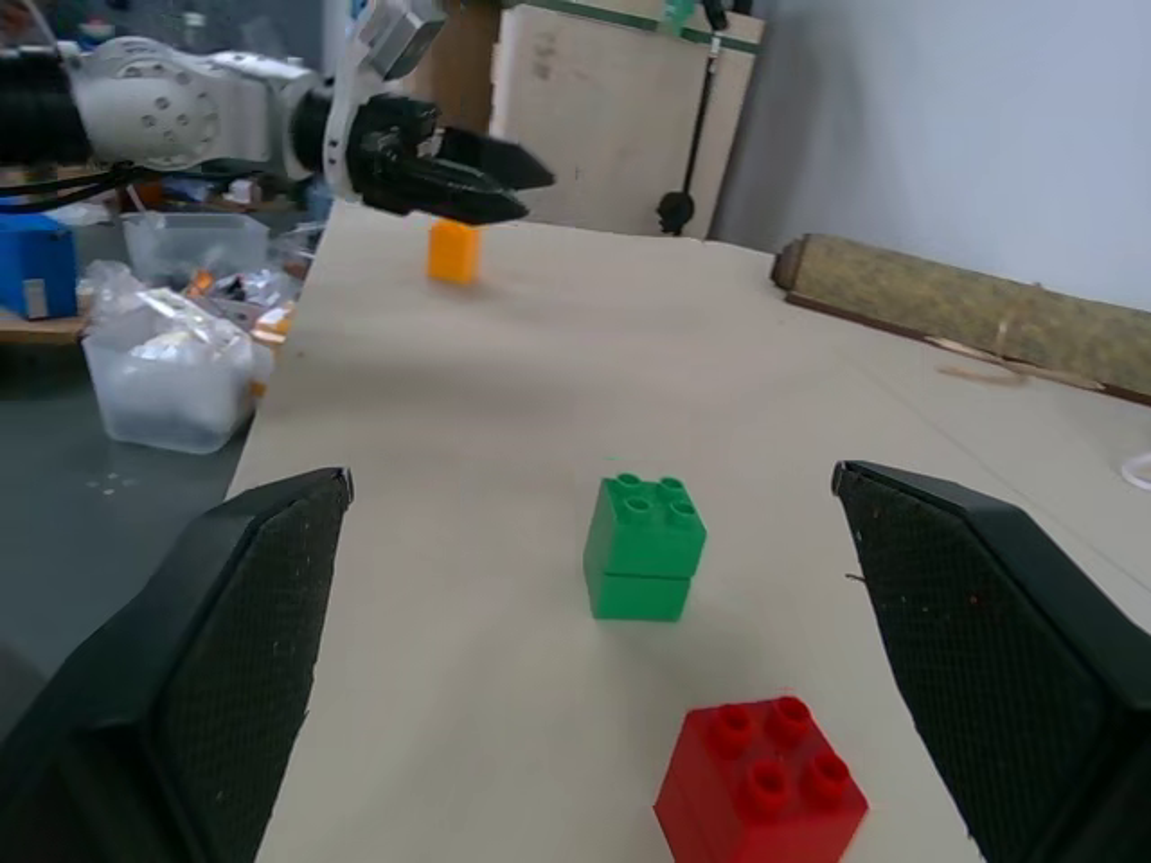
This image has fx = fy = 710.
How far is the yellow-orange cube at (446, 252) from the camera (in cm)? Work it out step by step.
Actual span ≈ 3.9 cm
Endpoints: (426, 252), (478, 254)
Span in the image = √((478 - 426)² + (254 - 252)²) = 52 px
Depth = focal length · actual span / span in the image = 710 · 3.9 / 52 = 53.2 cm
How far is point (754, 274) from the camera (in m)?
0.723
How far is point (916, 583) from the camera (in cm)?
8.3
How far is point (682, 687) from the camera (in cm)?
21.9
